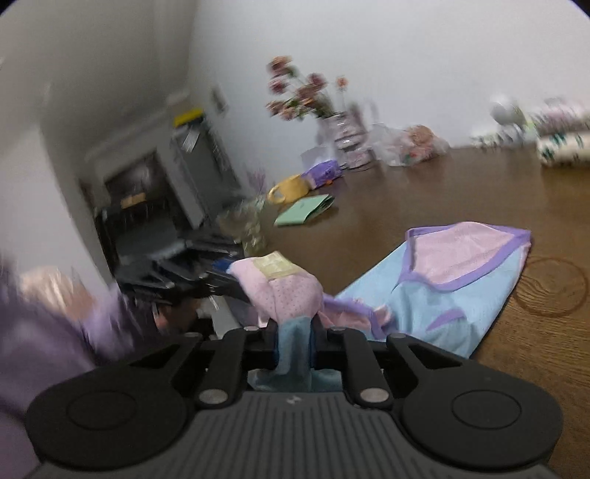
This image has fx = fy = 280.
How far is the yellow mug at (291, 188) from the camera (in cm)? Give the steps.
Actual span ≈ 16.0 cm
Opposite edges: (268, 200), (306, 182)
Span in the image = √((306 - 268)² + (200 - 182)²) = 42 px
Distance = focal length · actual span / span in the image = 280 · 16.0 / 42 = 106.7 cm
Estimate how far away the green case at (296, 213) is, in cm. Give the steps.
Actual span ≈ 16.5 cm
Opposite edges: (276, 225), (329, 195)
Span in the image = √((329 - 276)² + (225 - 195)²) = 61 px
Distance = focal length · actual span / span in the image = 280 · 16.5 / 61 = 75.7 cm
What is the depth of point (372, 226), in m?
0.45
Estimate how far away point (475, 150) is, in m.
0.60
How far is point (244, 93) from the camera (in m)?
1.92
